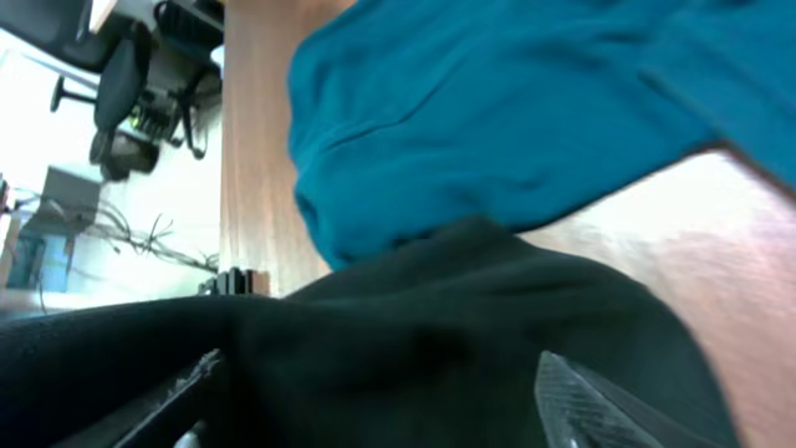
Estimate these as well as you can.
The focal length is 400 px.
> How far should the end effector advance along its axis to be level with the bright blue soft T-shirt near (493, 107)? Answer in millimetres. Return JSON.
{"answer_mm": 171}
> Is the bright blue soft T-shirt left or right of the robot hand? Return JSON.
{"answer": "right"}
> Would you say the end effector should go up or down, in its camera view, to point directly at the bright blue soft T-shirt? Return JSON.
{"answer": "up"}
